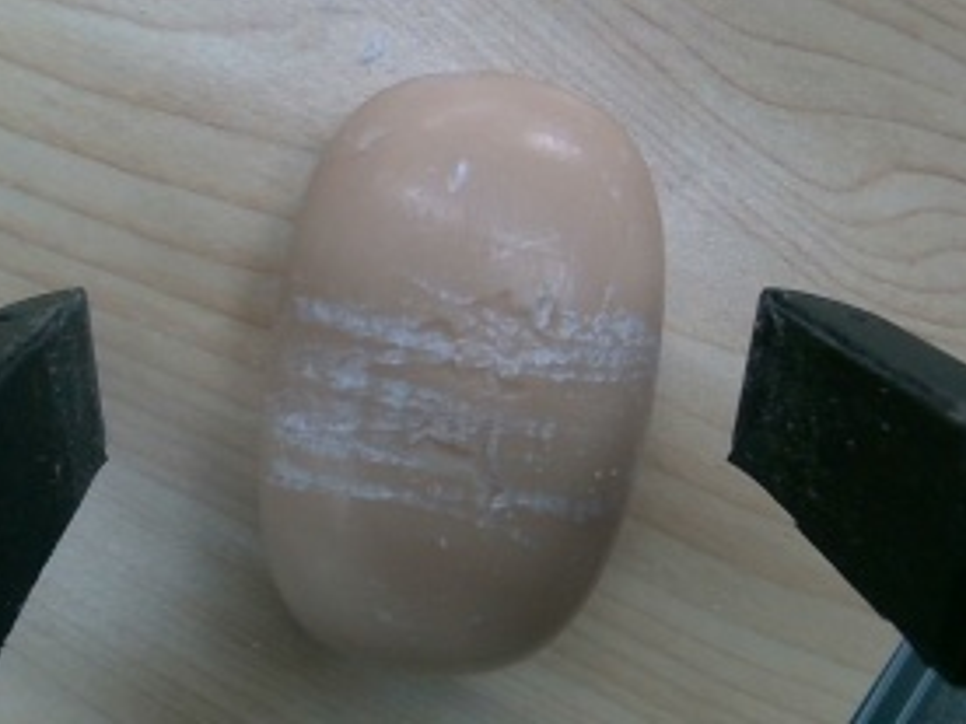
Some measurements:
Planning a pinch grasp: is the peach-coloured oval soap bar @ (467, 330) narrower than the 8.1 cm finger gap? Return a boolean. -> True
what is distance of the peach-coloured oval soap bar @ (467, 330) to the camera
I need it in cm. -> I'd estimate 10.5 cm.
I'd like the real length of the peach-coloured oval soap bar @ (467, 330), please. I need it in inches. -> Roughly 3.5 in at its longest.
